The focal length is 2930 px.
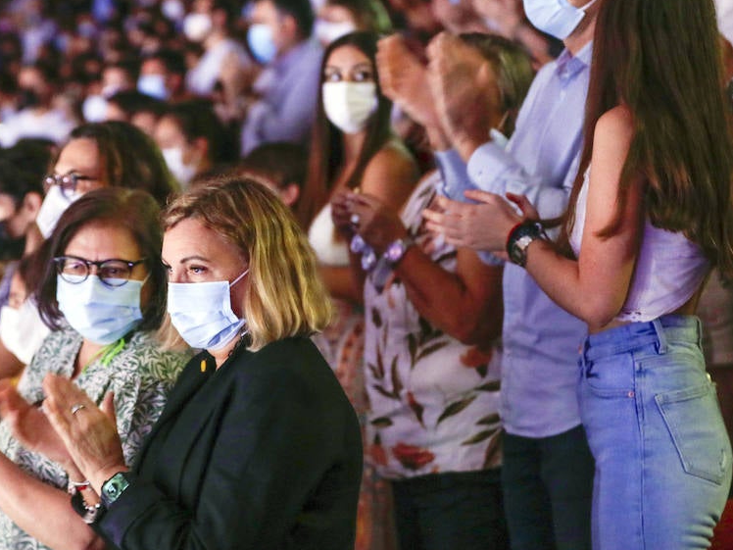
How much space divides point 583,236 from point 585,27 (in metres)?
1.03

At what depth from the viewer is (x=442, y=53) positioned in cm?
606

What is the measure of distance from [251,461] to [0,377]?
327cm

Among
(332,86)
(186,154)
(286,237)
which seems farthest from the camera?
(186,154)

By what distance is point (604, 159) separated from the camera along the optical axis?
4.88 meters

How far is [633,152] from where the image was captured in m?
4.81

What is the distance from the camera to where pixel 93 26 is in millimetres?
27317

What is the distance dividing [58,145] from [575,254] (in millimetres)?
3303

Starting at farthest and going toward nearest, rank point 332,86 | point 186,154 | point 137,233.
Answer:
point 186,154
point 332,86
point 137,233

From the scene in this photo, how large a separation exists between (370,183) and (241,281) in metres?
2.87

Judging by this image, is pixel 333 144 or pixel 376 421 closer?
pixel 376 421

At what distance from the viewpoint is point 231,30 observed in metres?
14.9

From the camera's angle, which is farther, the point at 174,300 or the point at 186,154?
the point at 186,154

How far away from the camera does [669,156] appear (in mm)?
4806

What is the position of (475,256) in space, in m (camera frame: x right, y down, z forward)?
(0.23, -0.04, 6.21)

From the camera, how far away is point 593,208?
4880mm

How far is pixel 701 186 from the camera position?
4.85m

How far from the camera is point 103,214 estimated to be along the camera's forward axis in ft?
19.0

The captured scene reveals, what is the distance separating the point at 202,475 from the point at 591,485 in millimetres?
1329

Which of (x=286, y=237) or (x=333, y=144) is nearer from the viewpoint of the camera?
(x=286, y=237)

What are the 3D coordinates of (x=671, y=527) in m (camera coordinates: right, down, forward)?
(0.49, 0.41, 4.77)

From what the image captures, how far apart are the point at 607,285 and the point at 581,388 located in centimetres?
31

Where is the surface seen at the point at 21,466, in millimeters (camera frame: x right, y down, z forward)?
(-652, 361, 5527)
